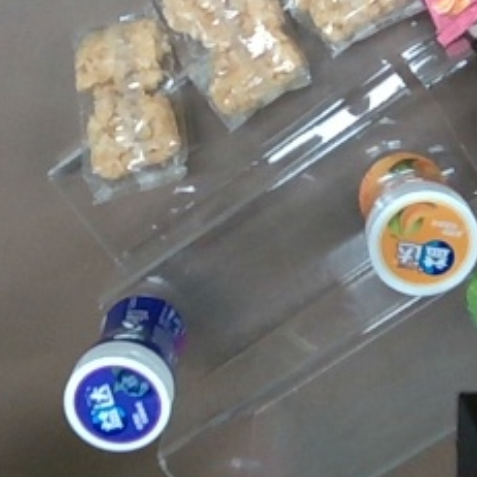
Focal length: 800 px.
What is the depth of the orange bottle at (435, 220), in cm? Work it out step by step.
Real size ≈ 5.3 cm
Edges: (367, 234), (474, 212)
Size in the image = √((474 − 367)² + (234 − 212)²) = 109 px
Distance from the camera = focal length × real size / size in the image = 800 × 5.3 / 109 = 38.9 cm
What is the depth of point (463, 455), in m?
0.133
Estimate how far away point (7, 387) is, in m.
0.597
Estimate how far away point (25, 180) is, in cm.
56.5
